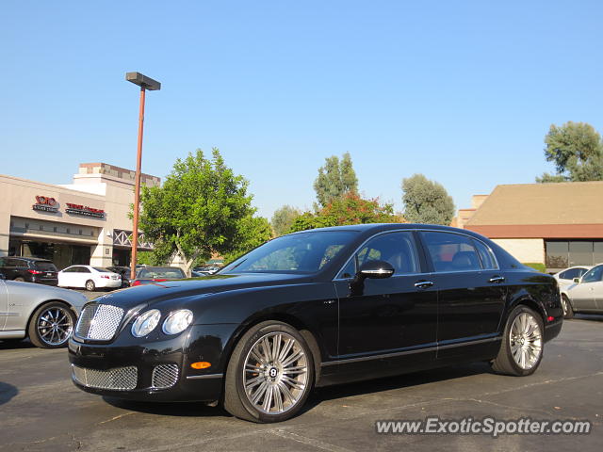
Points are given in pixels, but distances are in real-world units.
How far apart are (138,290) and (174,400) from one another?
103 cm

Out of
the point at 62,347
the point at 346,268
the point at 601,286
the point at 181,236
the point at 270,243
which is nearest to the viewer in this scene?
the point at 346,268

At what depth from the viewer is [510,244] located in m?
40.3

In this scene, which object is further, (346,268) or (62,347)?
(62,347)

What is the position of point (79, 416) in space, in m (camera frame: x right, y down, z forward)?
(-1.80, 1.55, 5.07)

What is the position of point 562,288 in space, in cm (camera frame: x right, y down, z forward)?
(718, 172, 1714)

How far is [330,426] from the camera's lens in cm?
468

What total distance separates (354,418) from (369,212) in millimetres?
28595

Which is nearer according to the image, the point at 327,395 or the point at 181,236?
the point at 327,395

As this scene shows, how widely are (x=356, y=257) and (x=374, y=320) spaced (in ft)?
1.96

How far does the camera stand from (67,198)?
4681cm

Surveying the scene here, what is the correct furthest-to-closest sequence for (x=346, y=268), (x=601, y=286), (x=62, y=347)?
(x=601, y=286) → (x=62, y=347) → (x=346, y=268)

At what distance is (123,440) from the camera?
4320 millimetres

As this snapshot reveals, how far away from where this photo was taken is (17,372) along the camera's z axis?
7.37 m

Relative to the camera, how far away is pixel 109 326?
15.9 feet

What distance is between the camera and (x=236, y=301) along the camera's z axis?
4.79m

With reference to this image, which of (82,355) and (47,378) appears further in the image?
(47,378)

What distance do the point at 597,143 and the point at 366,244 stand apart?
65.9 m

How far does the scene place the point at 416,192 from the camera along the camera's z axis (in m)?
74.6

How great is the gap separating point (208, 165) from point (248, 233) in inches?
200

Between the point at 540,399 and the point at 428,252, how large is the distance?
5.55ft

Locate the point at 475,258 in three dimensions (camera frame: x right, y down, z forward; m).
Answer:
(1.86, 0.35, 6.69)

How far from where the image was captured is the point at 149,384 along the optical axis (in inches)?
180
